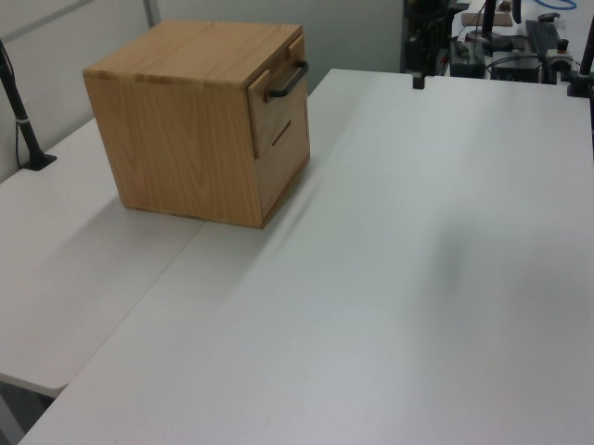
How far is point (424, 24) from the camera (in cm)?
97.1
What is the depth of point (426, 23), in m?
0.973
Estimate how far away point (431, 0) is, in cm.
94.1
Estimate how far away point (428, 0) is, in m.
0.942
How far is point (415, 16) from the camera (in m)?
0.964
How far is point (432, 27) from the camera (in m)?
1.005
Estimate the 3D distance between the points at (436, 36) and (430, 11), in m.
0.073
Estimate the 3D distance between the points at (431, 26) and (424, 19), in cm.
4.1
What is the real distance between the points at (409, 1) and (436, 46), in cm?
11.4
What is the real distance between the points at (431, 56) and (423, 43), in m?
0.076
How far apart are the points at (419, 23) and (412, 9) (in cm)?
2.6
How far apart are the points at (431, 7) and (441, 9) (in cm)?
2.1
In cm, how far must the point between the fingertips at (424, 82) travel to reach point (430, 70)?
3.0
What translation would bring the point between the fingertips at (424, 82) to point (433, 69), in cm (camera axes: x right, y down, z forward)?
1.9, -2.6, 0.6
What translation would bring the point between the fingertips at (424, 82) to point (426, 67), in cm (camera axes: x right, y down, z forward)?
0.6, -3.1, 1.1
